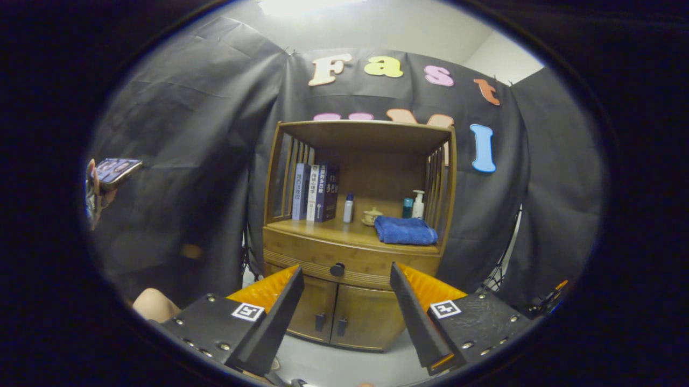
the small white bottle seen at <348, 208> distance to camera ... 0.728 m
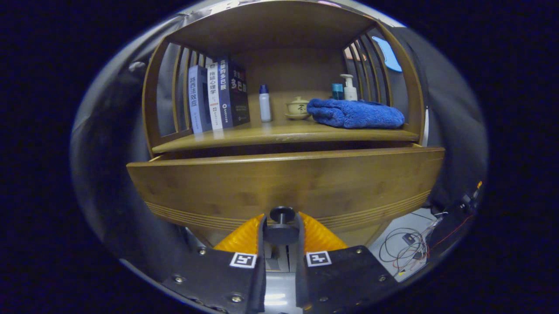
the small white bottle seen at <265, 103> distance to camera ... 0.399 m
